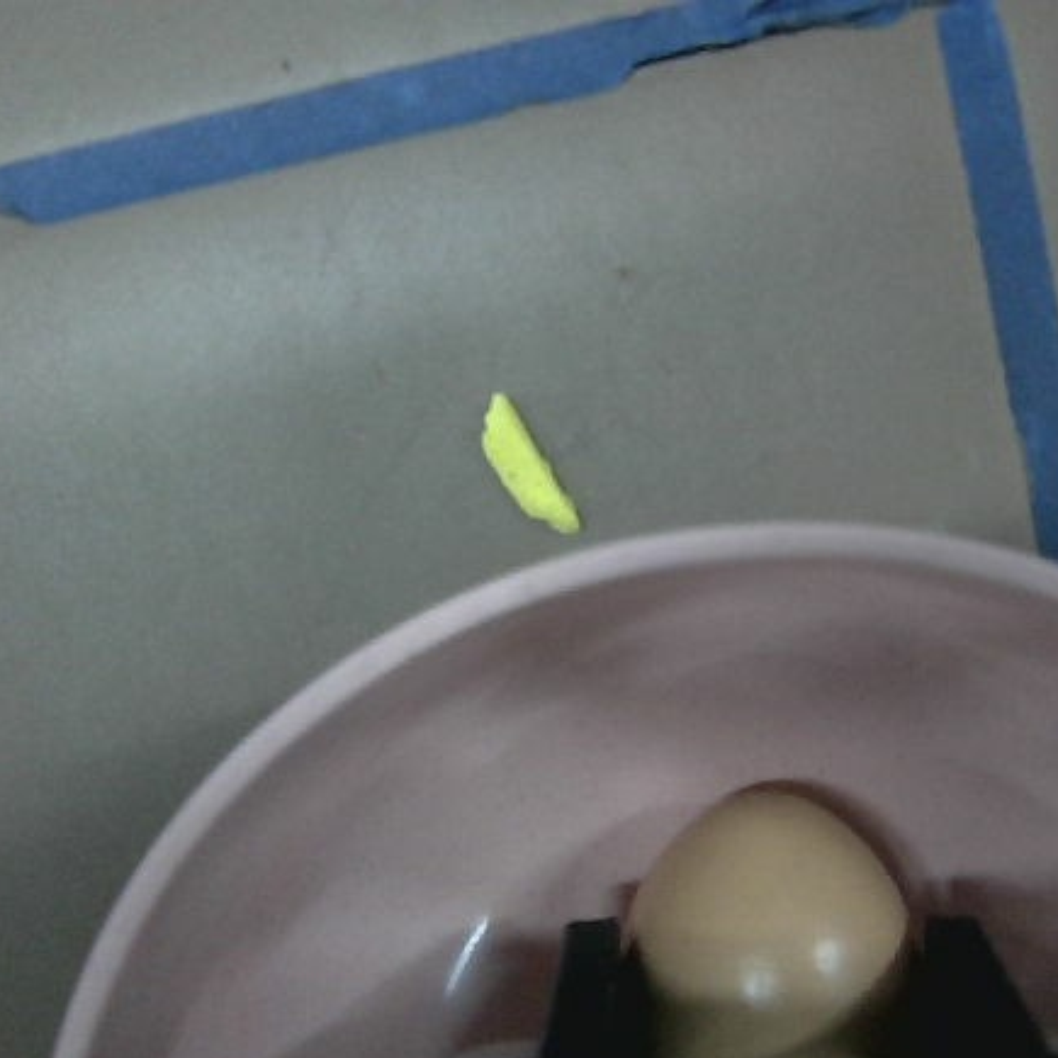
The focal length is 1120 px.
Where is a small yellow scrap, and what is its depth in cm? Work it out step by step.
Pixel: (531, 468)
Edges: (486, 410), (563, 534)
Size in pixels = √((563 - 486)² + (534 - 410)²) = 146 px
True size ≈ 2.2 cm
Distance = focal length · true size / size in pixels = 1120 · 2.2 / 146 = 16.9 cm
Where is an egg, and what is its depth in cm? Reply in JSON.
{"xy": [769, 937], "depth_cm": 14.3}
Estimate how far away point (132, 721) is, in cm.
17.8
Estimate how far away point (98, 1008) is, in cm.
11.8
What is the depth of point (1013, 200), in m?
0.171
